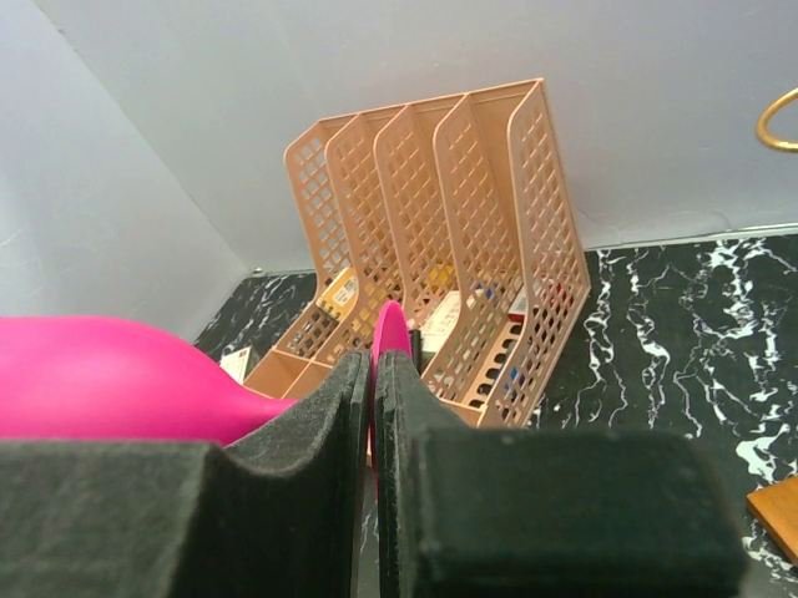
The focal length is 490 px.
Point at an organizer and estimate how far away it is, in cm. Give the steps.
Pixel: (430, 199)
Endpoints: (303, 222), (585, 264)
Size in pixels = √((585 - 303)² + (264 - 222)²) = 285 px
True size ≈ 36.6 cm
Depth = focal length · true size / size in pixels = 490 · 36.6 / 285 = 62.9 cm
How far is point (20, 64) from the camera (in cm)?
73.1
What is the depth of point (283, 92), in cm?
71.8
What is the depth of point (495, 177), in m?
0.561
